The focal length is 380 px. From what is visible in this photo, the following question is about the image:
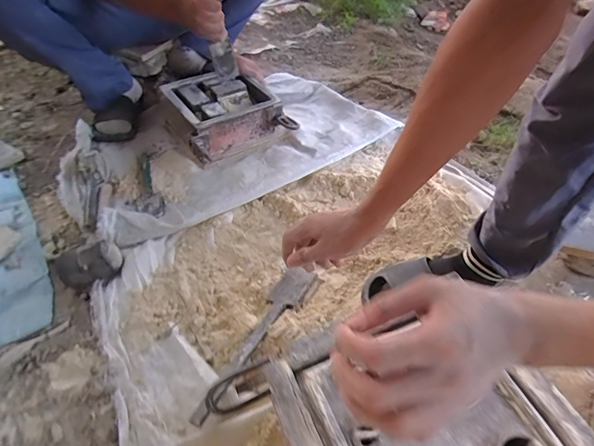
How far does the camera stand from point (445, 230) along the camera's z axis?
2.487 ft

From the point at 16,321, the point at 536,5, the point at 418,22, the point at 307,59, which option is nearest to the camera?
the point at 536,5

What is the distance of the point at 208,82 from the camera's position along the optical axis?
104.9 centimetres

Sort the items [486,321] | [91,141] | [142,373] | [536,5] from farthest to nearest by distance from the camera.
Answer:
[91,141]
[142,373]
[536,5]
[486,321]

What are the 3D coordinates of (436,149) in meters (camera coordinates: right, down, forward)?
(0.137, -0.072, 0.367)

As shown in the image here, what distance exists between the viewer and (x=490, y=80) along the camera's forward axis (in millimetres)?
320

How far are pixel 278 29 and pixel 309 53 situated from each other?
22.3cm

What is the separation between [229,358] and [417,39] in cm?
214.9

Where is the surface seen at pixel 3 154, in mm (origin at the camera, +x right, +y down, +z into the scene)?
(-703, -165, 975)

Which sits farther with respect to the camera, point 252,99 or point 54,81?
point 54,81

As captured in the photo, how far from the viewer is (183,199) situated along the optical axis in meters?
0.891

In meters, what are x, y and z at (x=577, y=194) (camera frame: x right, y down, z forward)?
(0.368, -0.038, 0.478)

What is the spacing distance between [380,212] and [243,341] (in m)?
0.334

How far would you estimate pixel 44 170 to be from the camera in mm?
967

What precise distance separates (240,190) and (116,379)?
0.440m

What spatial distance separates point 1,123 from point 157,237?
661 mm

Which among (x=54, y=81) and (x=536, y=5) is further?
(x=54, y=81)

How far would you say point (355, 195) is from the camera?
0.881 metres

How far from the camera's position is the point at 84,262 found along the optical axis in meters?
0.705

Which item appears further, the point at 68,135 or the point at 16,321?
the point at 68,135

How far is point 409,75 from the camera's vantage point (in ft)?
4.262

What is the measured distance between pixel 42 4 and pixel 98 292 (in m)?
0.598

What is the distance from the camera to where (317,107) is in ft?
3.913
